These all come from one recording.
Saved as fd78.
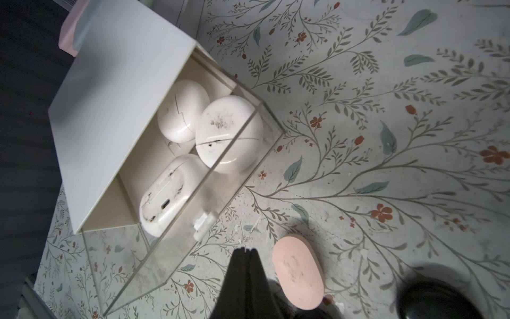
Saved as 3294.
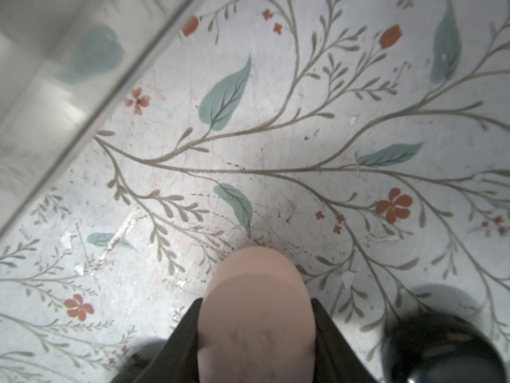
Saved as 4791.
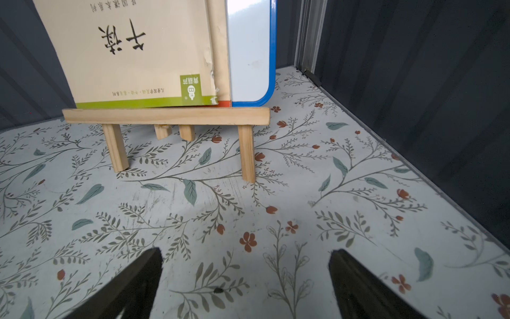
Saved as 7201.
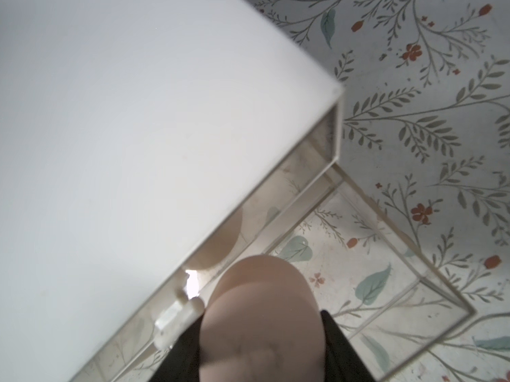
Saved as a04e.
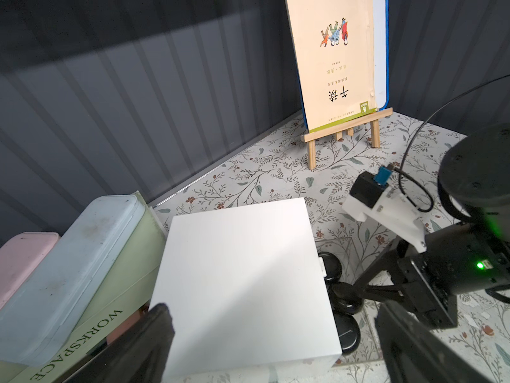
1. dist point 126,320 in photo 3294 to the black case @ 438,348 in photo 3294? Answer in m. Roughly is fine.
~0.15 meters
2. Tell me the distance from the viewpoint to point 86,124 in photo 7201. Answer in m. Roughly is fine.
~0.07 meters
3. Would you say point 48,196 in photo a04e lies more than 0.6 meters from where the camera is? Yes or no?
No
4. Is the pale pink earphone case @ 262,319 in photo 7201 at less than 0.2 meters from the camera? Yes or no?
Yes
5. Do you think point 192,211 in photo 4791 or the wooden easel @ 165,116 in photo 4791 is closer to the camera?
The wooden easel @ 165,116 in photo 4791
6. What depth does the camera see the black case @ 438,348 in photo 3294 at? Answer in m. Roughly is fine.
~0.09 meters
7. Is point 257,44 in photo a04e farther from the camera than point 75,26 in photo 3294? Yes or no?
Yes
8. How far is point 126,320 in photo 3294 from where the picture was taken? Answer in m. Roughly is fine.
~0.11 meters
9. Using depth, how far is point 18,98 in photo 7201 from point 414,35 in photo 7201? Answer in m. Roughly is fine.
~0.24 meters
